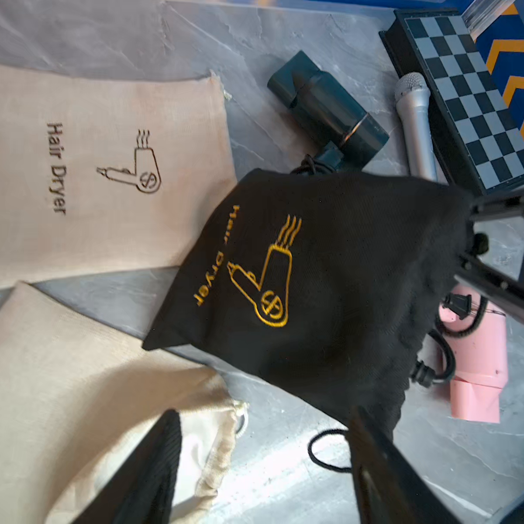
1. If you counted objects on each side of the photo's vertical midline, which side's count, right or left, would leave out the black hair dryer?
left
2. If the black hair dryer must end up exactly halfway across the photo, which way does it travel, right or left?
left
